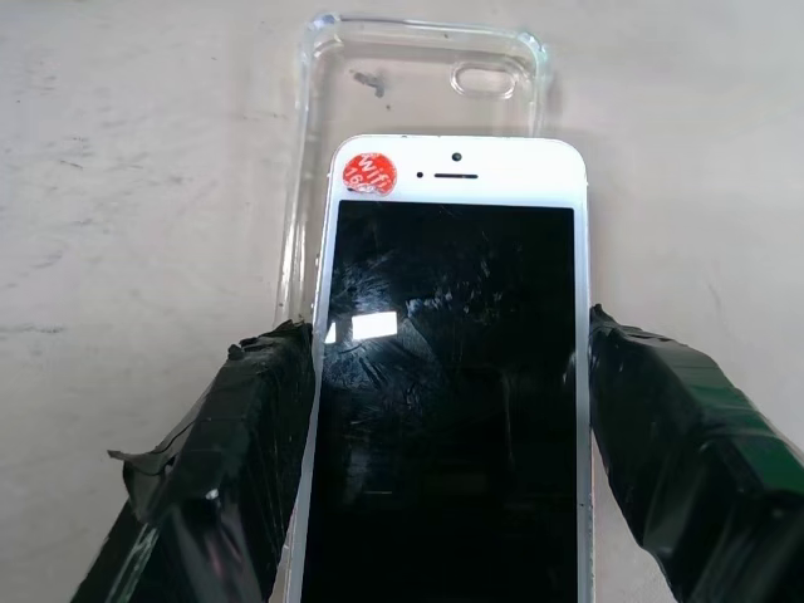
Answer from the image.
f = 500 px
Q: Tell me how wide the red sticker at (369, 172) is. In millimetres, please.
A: 11 mm
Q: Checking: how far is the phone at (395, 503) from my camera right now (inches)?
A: 3.5 in
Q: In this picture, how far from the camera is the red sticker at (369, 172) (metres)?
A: 0.103 m
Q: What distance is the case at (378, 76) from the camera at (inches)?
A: 4.5 in
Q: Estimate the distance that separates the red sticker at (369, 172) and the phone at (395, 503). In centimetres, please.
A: 6.5 cm
